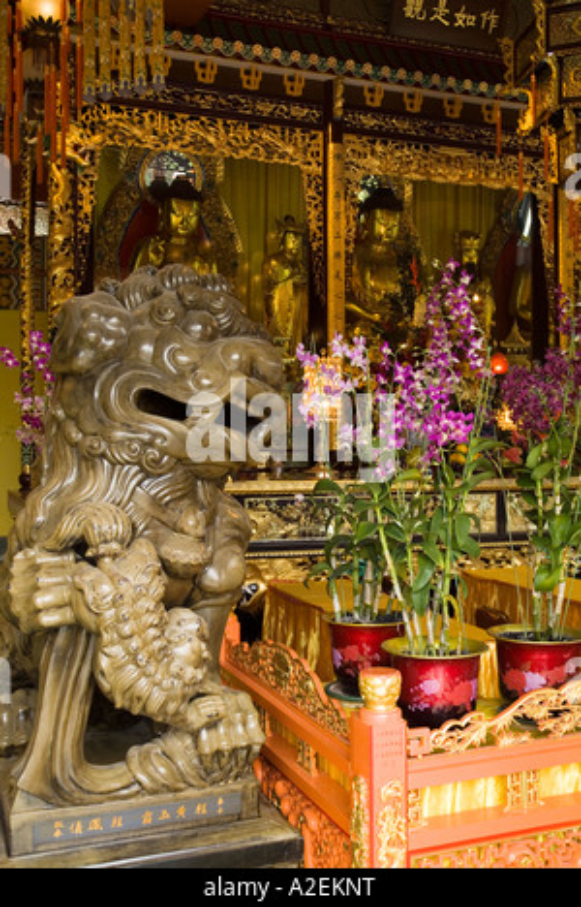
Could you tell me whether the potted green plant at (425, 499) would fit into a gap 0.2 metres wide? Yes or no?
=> No.
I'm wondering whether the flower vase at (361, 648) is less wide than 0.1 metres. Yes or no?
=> No.
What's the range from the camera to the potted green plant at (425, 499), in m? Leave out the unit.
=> 3.52
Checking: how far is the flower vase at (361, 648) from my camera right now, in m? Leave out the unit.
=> 3.54
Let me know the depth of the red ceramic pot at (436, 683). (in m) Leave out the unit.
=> 3.09
